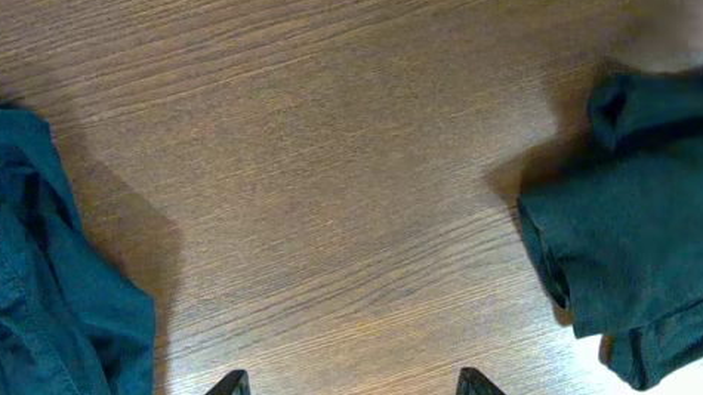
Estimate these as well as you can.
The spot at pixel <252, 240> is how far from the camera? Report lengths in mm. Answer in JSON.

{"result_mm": 315}

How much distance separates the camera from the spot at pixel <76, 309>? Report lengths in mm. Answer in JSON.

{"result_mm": 280}

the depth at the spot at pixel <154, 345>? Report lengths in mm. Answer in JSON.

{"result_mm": 325}

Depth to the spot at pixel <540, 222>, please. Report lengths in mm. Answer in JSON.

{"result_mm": 313}

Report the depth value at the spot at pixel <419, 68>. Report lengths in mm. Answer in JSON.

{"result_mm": 300}

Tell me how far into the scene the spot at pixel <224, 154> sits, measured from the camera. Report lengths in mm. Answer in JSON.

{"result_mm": 303}

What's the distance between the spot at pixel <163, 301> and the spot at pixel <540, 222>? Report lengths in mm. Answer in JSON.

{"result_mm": 255}

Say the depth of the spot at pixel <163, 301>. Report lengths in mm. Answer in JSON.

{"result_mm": 319}

